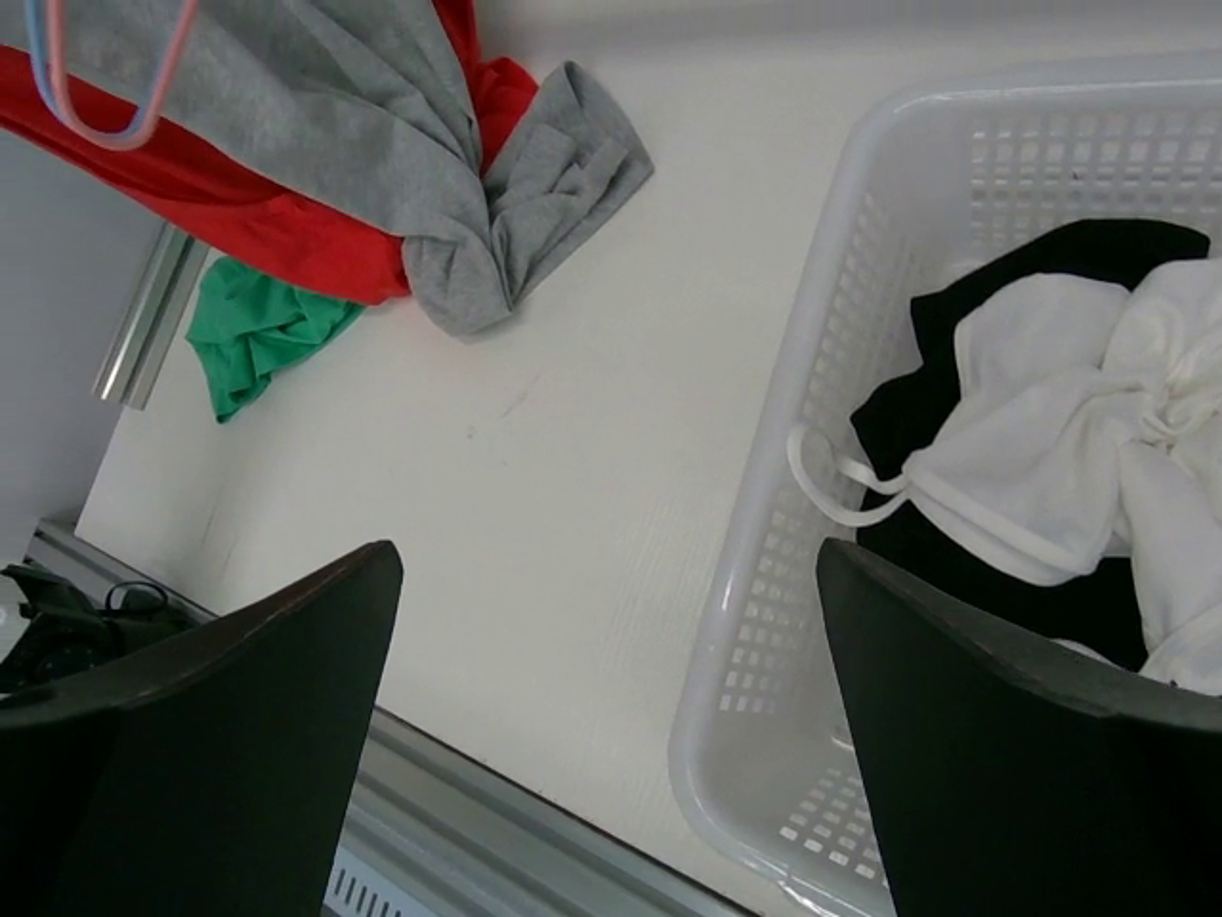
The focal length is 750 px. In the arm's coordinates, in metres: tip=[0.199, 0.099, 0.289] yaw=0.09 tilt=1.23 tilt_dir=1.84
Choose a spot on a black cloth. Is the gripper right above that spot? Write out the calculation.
Black cloth: pixel (1093, 610)
Going straight down, the gripper lands at: (854, 643)
Offset right in the image ≈ 0.103 m
Offset up in the image ≈ 0.005 m
Image right, in the arm's axes = (cos(yaw), sin(yaw)) = (cos(0.09), sin(0.09)) = (0.996, 0.090)
Image up, in the arm's axes = (-sin(yaw), cos(yaw)) = (-0.090, 0.996)
Move = offset right × image right + offset up × image up = 0.103 × (0.996, 0.090) + 0.005 × (-0.090, 0.996) = (0.102, 0.014) m
Goal = tip + move = (0.199, 0.099) + (0.102, 0.014) = (0.301, 0.113) m
Distance to move = √(0.102² + 0.014²) = 0.103 m
Lined up (within 0.02 m)? 0.103 ≥ 0.02, so no
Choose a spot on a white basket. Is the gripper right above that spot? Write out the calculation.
White basket: pixel (961, 170)
Going straight down, the gripper lands at: (854, 643)
Offset right in the image ≈ 0.083 m
Offset up in the image ≈ 0.217 m
Image right, in the arm's axes = (cos(yaw), sin(yaw)) = (cos(0.09), sin(0.09)) = (0.996, 0.090)
Image up, in the arm's axes = (-sin(yaw), cos(yaw)) = (-0.090, 0.996)
Move = offset right × image right + offset up × image up = 0.083 × (0.996, 0.090) + 0.217 × (-0.090, 0.996) = (0.063, 0.224) m
Goal = tip + move = (0.199, 0.099) + (0.063, 0.224) = (0.262, 0.323) m
Distance to move = √(0.063² + 0.224²) = 0.233 m
Lined up (within 0.02 m)? 0.233 ≥ 0.02, so no
